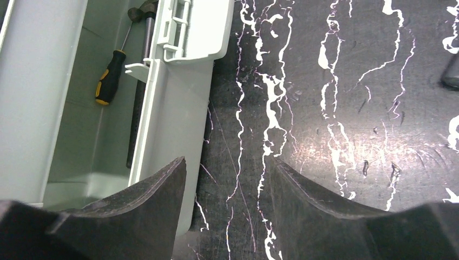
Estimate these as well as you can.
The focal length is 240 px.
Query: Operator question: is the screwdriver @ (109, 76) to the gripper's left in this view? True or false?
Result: true
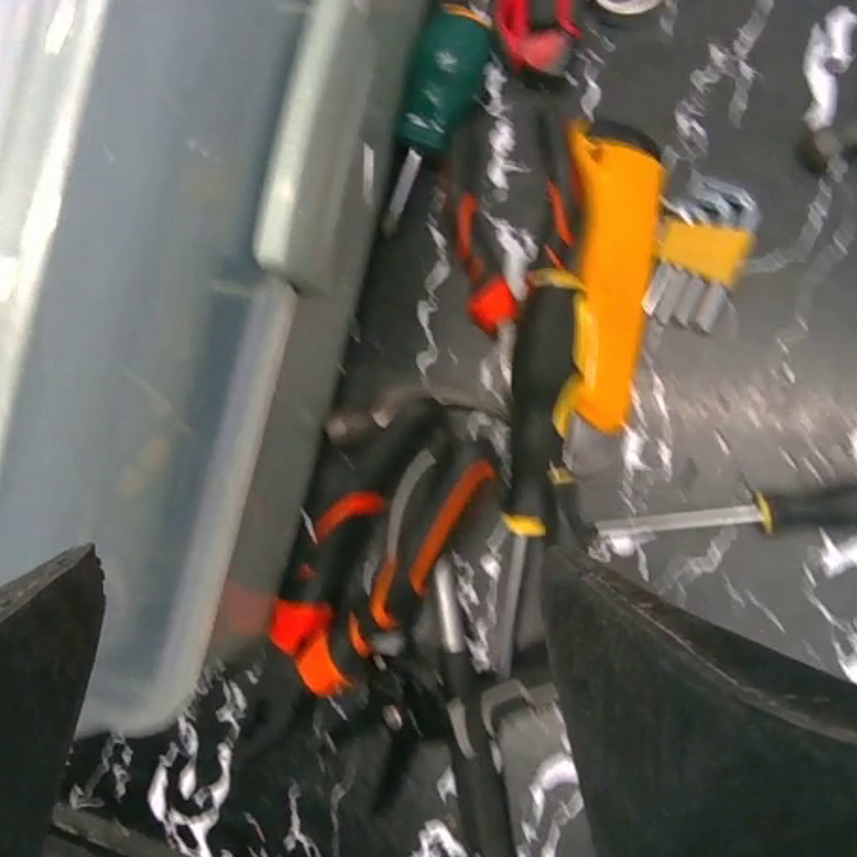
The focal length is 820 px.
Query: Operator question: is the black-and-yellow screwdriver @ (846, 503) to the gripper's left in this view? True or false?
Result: false
